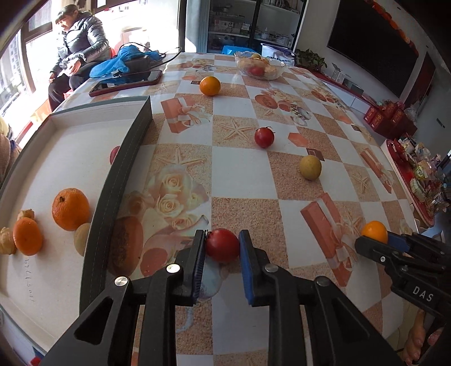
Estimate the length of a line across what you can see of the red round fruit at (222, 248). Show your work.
Actual size ≈ 2.3 cm
Edge pixels: (221, 262), (224, 228)
Size in pixels = √((224 - 221)² + (262 - 228)²) = 34 px
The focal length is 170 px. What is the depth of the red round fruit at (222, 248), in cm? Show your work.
Distance from the camera = focal length · actual size / size in pixels = 170 · 2.3 / 34 = 11.5 cm
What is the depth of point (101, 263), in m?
0.096
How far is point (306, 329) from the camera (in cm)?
9.9
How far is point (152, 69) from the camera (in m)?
0.320
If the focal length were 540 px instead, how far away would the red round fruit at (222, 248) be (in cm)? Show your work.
Distance from the camera = focal length · actual size / size in pixels = 540 · 2.3 / 34 = 36.5 cm
